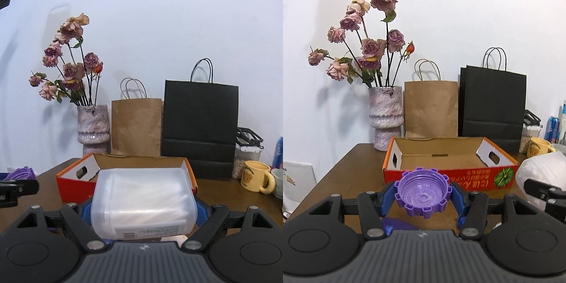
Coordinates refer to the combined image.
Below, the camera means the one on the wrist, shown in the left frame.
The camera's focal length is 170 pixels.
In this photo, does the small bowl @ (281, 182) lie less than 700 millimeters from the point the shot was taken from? Yes
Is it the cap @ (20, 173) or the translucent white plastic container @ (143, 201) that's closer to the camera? The translucent white plastic container, it seems.
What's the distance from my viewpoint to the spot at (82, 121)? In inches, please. Close to 23.6 inches.
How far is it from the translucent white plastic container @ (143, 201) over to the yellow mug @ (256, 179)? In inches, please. 18.3 inches or so.
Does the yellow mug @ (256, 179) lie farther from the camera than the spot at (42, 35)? No
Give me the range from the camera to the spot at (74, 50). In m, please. 0.685 meters, roughly.
